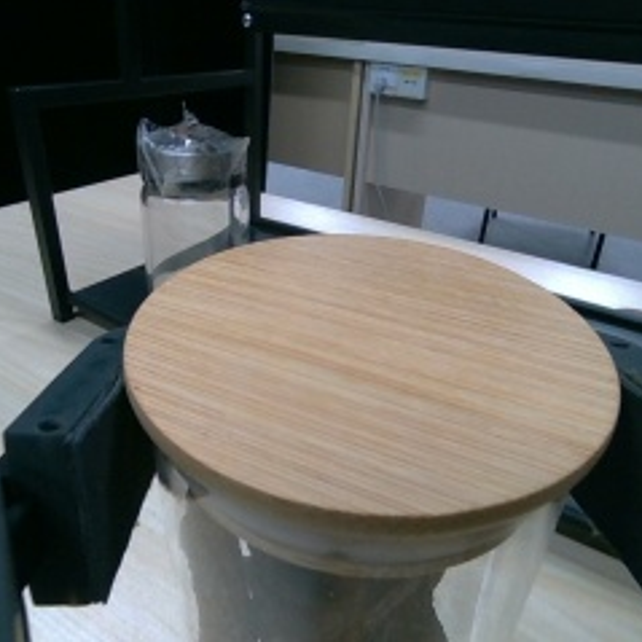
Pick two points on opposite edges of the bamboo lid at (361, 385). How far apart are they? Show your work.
Real span ≈ 5.3 cm
Edges: (128, 375), (619, 397)
Apparent span = √((619 − 128)² + (397 − 375)²) = 491 px
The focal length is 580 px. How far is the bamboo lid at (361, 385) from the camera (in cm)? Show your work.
Distance = focal length × real span ÷ apparent span = 580 × 5.3 ÷ 491 = 6.3 cm
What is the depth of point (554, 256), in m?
2.266
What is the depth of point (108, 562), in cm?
7.3
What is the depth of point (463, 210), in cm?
255.9
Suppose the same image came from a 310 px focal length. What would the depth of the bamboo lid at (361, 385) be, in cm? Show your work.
Distance = focal length × real span ÷ apparent span = 310 × 5.3 ÷ 491 = 3.3 cm
